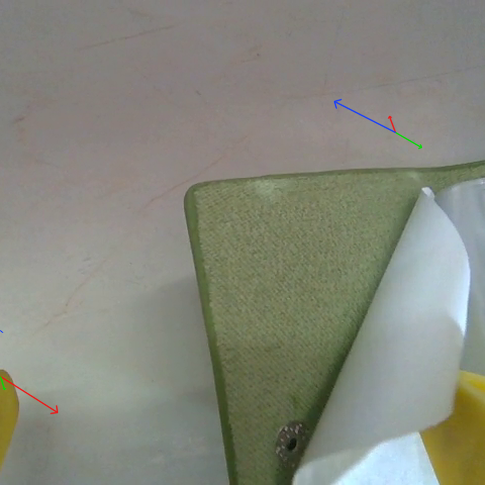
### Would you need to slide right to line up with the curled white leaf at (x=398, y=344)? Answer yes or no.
yes

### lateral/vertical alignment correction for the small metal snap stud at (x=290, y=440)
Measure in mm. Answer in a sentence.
You'd go 20 millimeters right and 17 millimeters down.

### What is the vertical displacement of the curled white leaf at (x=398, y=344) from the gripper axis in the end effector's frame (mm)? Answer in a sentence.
The curled white leaf at (x=398, y=344) is 13 millimeters up.

